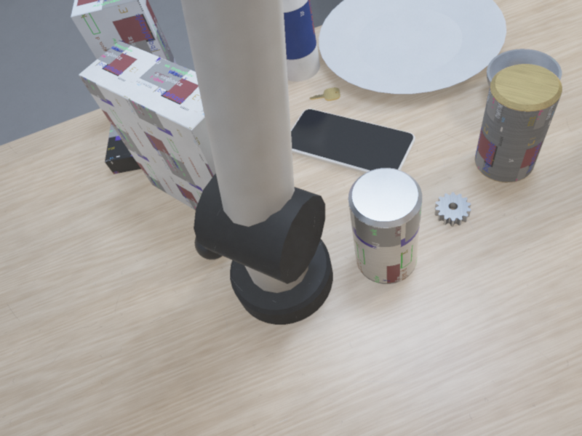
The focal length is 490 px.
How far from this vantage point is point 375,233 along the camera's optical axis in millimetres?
435

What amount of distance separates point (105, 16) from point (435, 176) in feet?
1.45

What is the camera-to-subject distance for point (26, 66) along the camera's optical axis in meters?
2.00

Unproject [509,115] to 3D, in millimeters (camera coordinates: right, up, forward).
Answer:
(215, 101, 479)

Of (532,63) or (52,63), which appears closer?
(532,63)

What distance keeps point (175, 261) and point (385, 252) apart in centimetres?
25.9

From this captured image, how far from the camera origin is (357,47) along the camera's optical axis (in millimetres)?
734

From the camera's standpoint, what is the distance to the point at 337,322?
507 millimetres

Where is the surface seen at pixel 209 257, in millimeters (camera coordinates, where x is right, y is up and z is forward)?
(-92, -45, 554)

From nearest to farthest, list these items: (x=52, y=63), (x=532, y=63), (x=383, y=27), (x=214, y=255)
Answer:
1. (x=214, y=255)
2. (x=532, y=63)
3. (x=383, y=27)
4. (x=52, y=63)

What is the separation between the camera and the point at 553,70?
0.61 meters

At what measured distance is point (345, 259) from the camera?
546 millimetres

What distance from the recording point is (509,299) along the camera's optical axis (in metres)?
0.49

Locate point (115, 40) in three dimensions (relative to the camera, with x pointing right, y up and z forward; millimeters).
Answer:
(-222, 225, 616)

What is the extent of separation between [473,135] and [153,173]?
0.41m

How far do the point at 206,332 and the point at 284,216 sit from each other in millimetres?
198

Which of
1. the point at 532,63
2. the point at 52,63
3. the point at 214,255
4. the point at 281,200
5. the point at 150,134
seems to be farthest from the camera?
the point at 52,63

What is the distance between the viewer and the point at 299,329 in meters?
0.51

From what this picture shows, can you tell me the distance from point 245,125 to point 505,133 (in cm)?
30.1

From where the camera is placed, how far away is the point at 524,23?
706mm

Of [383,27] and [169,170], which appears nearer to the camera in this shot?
[169,170]

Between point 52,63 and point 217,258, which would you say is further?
point 52,63

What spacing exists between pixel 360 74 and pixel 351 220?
31.1cm
